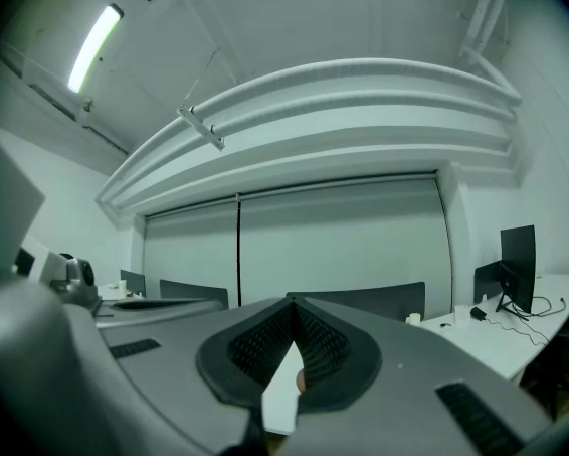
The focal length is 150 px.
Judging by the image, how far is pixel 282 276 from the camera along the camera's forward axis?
1143mm

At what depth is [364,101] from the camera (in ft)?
2.032

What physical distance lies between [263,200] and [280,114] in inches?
27.84

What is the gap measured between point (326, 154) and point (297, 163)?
0.222m

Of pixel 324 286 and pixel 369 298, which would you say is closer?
pixel 369 298

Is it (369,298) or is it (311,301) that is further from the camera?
(369,298)

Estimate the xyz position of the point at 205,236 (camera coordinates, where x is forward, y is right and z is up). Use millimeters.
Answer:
(1450, -792, -82)

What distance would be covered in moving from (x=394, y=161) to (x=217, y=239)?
5.262 ft

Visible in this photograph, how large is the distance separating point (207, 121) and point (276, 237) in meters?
1.420

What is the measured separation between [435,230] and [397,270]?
0.449m

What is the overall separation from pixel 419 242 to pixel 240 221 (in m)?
1.467

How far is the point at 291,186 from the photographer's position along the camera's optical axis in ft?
4.025

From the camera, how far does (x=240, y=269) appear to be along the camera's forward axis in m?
1.267

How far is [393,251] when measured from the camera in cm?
92.2

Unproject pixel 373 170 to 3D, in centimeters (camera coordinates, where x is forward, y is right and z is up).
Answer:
(98.2, 66.1, 43.2)

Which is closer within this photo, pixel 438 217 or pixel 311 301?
pixel 311 301

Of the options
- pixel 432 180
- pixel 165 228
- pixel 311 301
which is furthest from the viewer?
pixel 165 228

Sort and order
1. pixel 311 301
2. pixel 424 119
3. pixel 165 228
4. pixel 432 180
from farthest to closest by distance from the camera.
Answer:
pixel 165 228
pixel 432 180
pixel 424 119
pixel 311 301

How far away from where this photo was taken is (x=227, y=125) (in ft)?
2.757

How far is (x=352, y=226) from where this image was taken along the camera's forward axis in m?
1.044

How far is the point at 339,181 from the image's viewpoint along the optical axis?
3.614 feet

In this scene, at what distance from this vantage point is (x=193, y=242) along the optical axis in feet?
4.886

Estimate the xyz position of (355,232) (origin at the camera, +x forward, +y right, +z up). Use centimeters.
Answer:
(103.2, 51.5, -3.0)
